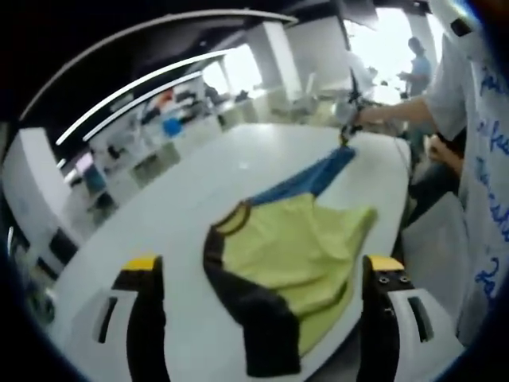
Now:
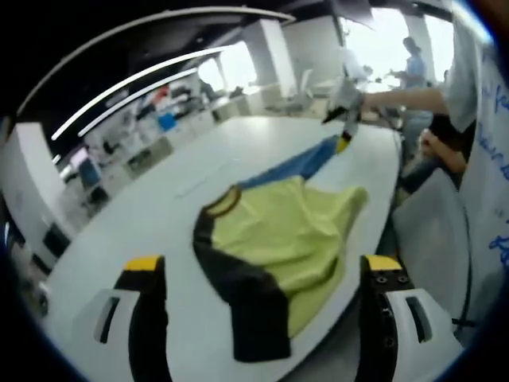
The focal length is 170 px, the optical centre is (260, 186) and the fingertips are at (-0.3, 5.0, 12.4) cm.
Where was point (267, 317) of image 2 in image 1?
[278, 338]
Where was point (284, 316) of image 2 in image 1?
[294, 337]
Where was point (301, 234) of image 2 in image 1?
[312, 256]
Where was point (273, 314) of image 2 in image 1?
[284, 336]
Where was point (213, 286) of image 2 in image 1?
[226, 308]
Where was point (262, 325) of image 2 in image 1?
[274, 345]
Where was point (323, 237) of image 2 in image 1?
[334, 260]
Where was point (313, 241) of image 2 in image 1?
[324, 264]
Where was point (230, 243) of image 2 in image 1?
[241, 265]
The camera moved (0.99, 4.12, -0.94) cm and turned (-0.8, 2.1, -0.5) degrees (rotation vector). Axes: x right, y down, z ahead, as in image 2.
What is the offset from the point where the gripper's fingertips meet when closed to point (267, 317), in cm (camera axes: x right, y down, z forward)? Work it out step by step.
Match in image 1: (278, 338)
Lens distortion: too large to triangulate
Estimated depth: about 20.6 cm
Right of the camera: about 1.1 cm
Down from the camera: about 20.4 cm
From the fingertips = (right, down, depth) - fingertips = (1.1, 20.4, 20.6) - (-0.3, 5.0, 12.4) = (1.4, 15.4, 8.2) cm
Is that point where the fingertips would close? no
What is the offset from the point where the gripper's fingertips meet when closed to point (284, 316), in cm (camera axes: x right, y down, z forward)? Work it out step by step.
Match in image 1: (294, 337)
Lens distortion: too large to triangulate
Estimated depth: about 20.3 cm
Right of the camera: about 3.6 cm
Down from the camera: about 20.1 cm
From the fingertips = (right, down, depth) - fingertips = (3.6, 20.1, 20.3) - (-0.3, 5.0, 12.4) = (3.9, 15.1, 7.9) cm
Is that point where the fingertips would close? no
